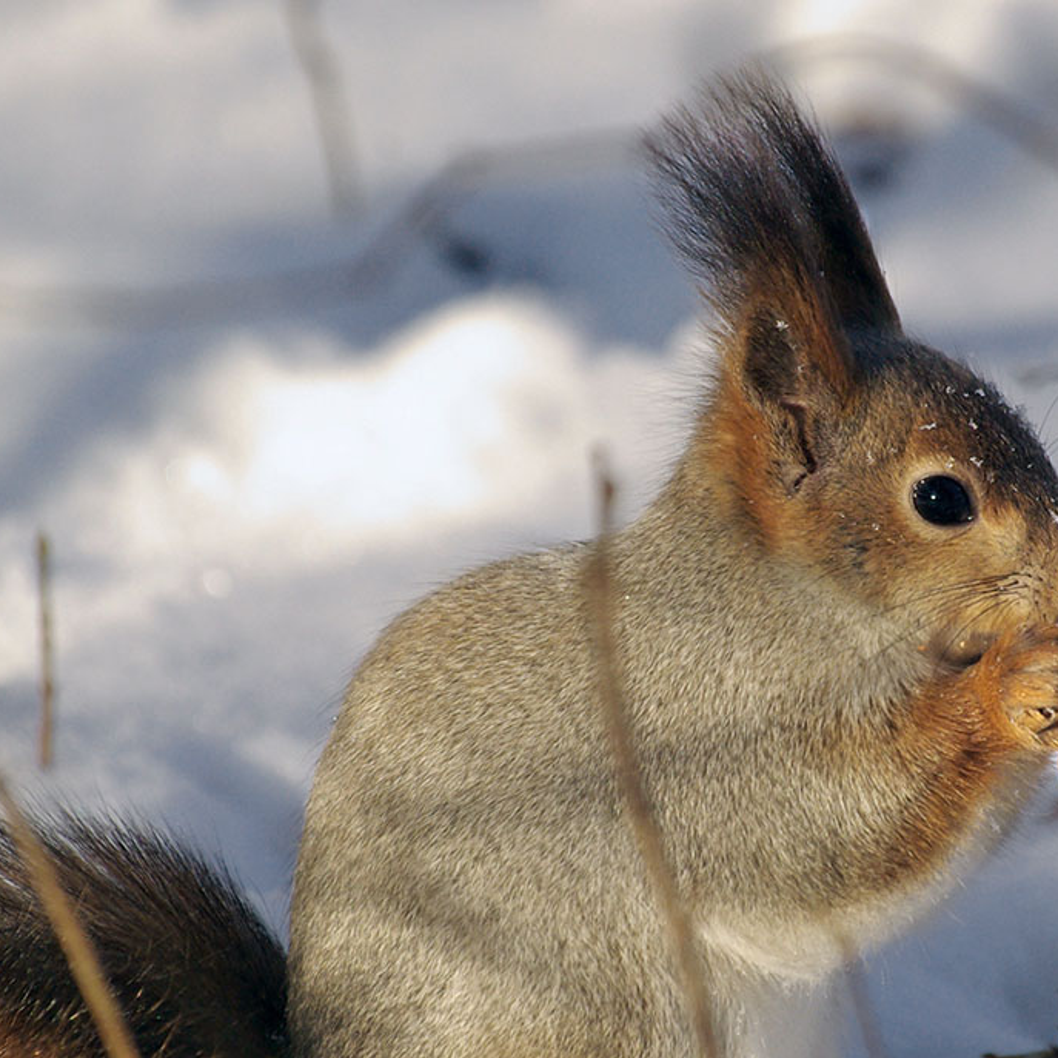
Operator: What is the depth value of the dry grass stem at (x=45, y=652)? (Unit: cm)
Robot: The distance from the camera to the dry grass stem at (x=45, y=652) comes out to 57.0 cm.
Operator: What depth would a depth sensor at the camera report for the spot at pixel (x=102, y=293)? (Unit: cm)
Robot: Seen from the camera, the spot at pixel (x=102, y=293) lies at a depth of 75.5 cm.
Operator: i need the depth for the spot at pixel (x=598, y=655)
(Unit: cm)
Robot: The depth of the spot at pixel (x=598, y=655) is 45.4 cm.
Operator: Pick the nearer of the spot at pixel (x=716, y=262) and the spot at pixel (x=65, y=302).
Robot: Of the spot at pixel (x=716, y=262) and the spot at pixel (x=65, y=302), the camera is closer to the spot at pixel (x=716, y=262).
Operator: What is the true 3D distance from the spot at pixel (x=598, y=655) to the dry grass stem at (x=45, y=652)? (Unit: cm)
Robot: The estimated distance from the dry grass stem at (x=45, y=652) to the spot at pixel (x=598, y=655) is 16.8 cm.
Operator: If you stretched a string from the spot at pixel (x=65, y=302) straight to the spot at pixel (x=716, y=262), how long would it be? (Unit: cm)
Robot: The distance from the spot at pixel (x=65, y=302) to the spot at pixel (x=716, y=262) is 34.4 cm.
